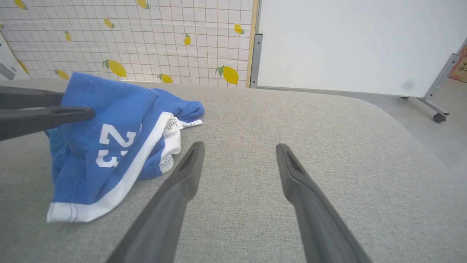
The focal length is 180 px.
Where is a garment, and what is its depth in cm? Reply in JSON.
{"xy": [112, 150], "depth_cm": 17.8}
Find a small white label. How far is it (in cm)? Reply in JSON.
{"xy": [174, 126], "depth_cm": 24.0}
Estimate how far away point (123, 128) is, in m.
0.18
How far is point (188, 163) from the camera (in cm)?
9.1
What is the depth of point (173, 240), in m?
0.06
